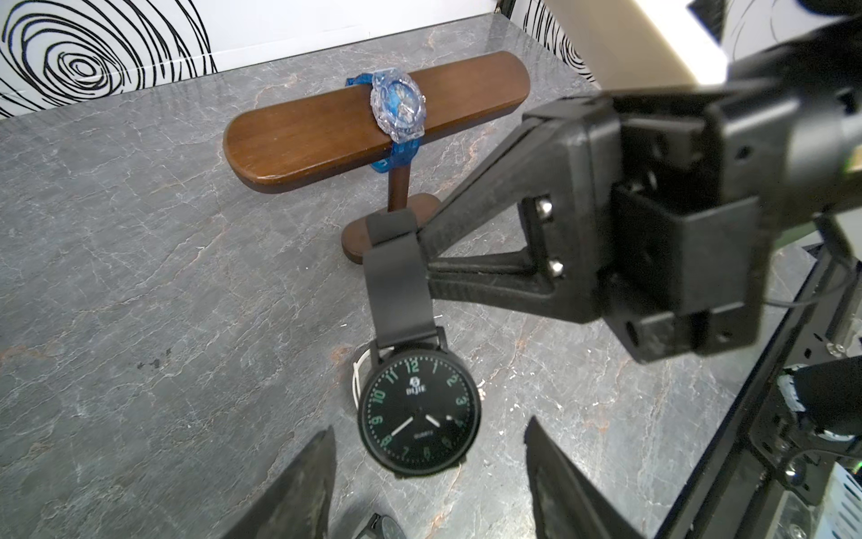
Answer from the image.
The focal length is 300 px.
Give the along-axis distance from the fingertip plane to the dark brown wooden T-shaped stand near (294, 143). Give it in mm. around 139 millimeters
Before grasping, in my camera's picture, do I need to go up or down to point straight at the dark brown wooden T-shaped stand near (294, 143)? up
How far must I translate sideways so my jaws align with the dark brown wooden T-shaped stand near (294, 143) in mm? 83 millimeters left
